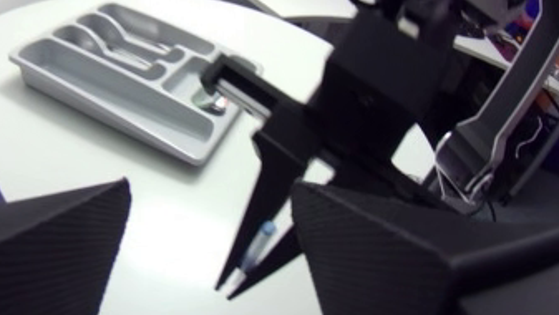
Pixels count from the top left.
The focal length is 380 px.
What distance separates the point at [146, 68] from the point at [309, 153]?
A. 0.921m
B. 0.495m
B
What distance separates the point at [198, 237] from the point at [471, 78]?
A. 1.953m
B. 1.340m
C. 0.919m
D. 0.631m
A
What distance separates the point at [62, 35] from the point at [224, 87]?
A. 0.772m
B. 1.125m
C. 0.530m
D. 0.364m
C
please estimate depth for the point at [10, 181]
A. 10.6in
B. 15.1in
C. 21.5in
B
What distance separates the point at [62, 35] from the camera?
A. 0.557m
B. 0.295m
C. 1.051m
A
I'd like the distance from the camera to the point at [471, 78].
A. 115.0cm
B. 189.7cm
B
